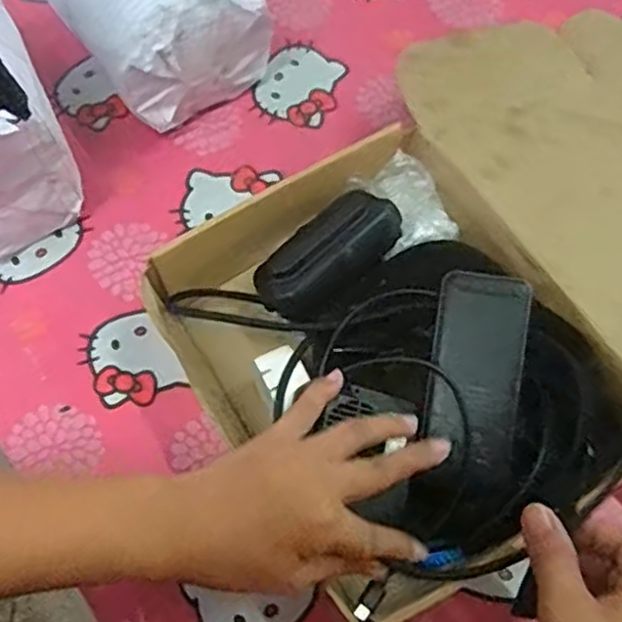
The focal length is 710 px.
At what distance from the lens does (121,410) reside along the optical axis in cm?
49.1

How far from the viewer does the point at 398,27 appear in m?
0.642

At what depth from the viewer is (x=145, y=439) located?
47.9cm

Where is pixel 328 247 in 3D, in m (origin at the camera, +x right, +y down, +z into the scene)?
(0.011, -0.041, 0.487)

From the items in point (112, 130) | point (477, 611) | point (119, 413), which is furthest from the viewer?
point (112, 130)

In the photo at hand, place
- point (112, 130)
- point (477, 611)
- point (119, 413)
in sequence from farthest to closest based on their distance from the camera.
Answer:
point (112, 130), point (119, 413), point (477, 611)

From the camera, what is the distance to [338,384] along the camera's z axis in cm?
40.0

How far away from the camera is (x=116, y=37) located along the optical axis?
51.4 centimetres

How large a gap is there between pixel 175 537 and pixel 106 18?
38.2cm

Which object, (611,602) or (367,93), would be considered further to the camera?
(367,93)

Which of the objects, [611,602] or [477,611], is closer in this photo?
[611,602]

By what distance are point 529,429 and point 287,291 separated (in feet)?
0.584

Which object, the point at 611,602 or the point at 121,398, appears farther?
the point at 121,398

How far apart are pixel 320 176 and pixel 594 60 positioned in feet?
0.918

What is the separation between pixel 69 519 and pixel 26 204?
27.5 centimetres

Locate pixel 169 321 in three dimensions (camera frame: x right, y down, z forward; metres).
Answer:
(-0.096, 0.009, 0.476)

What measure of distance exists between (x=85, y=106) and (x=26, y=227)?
146 millimetres

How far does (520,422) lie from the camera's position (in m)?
0.421

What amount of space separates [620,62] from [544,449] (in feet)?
1.221

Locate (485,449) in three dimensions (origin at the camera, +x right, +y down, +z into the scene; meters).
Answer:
(0.104, 0.084, 0.418)

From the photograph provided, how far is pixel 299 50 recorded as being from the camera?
640mm

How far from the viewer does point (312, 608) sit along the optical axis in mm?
429

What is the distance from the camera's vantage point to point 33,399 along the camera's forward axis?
49.6 cm
